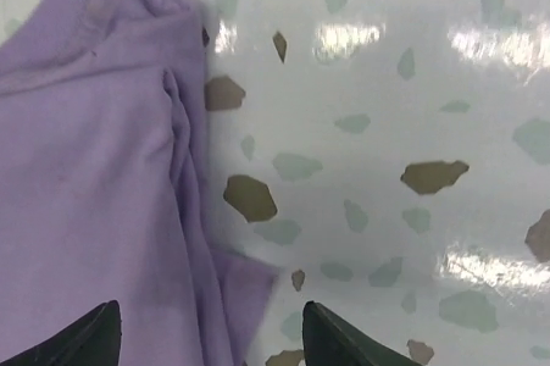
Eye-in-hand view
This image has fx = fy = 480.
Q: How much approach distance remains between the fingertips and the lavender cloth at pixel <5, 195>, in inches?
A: 2.2
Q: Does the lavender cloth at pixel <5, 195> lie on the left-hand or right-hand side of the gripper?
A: left
